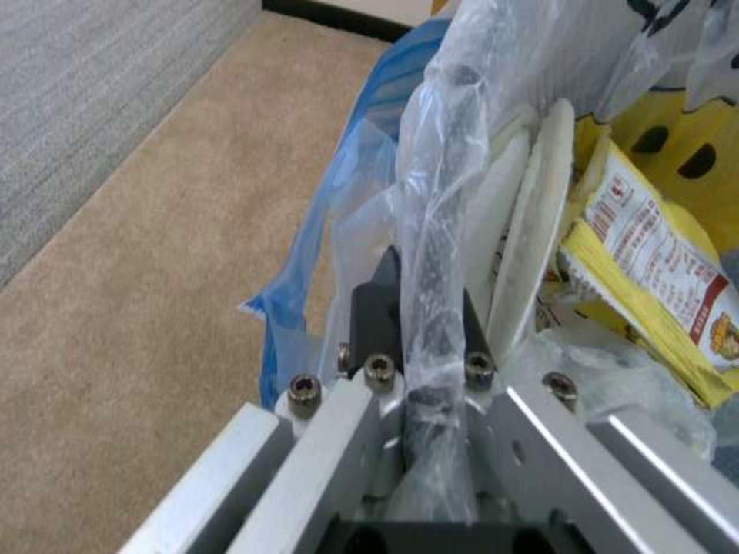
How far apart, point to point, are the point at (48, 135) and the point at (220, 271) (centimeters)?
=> 47.5 cm
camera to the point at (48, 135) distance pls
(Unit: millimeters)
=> 754 mm
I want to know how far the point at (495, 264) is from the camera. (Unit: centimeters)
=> 14.7 cm
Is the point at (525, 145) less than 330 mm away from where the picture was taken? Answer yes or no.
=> Yes
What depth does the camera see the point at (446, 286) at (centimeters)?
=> 10.1 cm
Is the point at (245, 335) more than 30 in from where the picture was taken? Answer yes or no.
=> No
